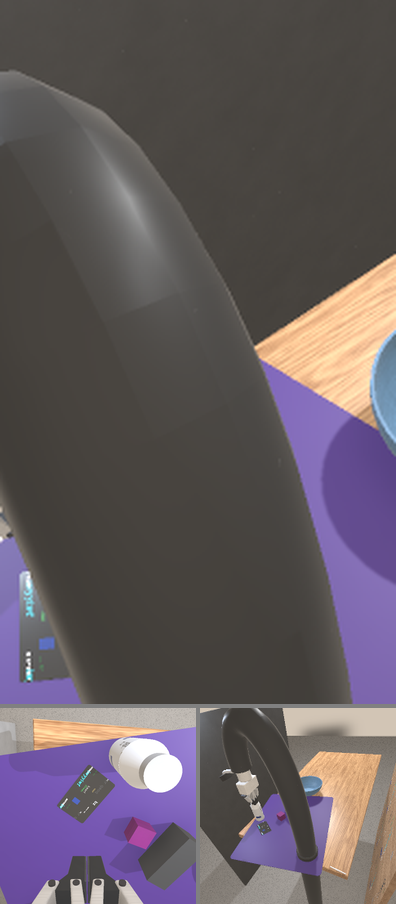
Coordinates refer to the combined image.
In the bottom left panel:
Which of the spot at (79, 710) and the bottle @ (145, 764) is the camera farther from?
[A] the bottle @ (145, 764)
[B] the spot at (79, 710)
[B]

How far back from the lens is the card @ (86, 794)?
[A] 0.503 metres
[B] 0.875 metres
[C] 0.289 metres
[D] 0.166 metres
[C]

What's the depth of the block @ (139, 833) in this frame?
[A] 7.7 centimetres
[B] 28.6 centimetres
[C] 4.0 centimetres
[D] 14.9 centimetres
[B]

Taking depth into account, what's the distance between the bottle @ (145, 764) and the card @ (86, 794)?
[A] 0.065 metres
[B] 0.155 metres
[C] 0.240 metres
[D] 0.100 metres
[B]

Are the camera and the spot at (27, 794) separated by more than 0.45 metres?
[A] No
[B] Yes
[A]

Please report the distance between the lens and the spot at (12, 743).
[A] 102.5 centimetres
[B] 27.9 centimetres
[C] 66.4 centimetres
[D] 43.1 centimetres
[A]

